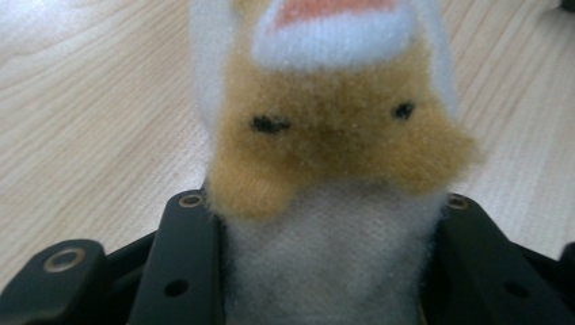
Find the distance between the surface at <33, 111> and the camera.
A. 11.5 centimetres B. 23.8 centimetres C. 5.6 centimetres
A.
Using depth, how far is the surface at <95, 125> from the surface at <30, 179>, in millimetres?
30 millimetres
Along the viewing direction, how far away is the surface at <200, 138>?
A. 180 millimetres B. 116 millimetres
B.
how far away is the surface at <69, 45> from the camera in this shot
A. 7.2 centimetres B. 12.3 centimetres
B.
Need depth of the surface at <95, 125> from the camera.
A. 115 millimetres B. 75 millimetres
A.
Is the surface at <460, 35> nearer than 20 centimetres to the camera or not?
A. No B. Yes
B.
